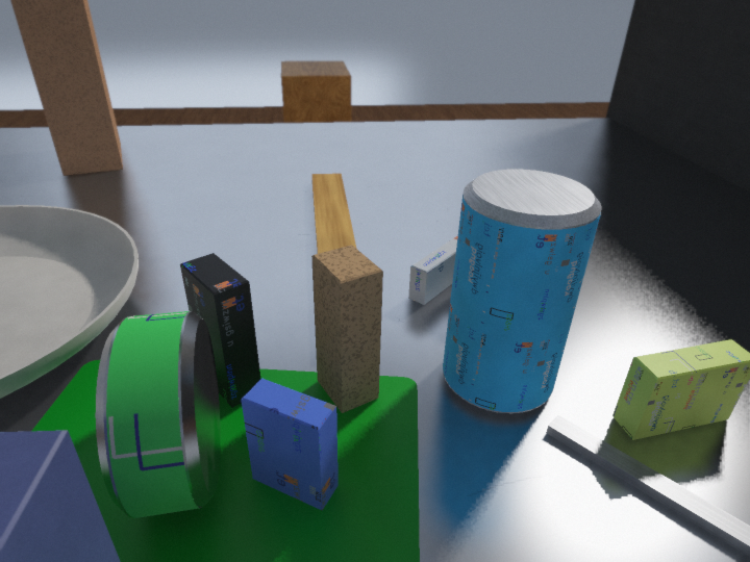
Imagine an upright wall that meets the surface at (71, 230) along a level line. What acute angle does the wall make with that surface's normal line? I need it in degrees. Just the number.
44

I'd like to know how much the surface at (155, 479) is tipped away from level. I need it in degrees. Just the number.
81

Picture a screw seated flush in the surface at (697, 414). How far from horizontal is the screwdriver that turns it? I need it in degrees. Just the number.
0

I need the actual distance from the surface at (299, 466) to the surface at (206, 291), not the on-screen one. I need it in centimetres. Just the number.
9.5

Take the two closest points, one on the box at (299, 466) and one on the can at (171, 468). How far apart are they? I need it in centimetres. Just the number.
1.5

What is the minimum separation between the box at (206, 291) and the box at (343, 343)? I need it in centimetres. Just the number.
3.2

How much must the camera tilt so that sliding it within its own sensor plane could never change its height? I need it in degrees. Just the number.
58

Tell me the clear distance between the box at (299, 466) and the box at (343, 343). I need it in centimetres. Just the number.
4.2

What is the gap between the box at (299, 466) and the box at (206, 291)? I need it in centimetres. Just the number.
4.2

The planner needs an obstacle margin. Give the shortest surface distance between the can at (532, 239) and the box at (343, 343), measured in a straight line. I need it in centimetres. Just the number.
4.2

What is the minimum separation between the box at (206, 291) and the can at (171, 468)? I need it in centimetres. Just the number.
0.4

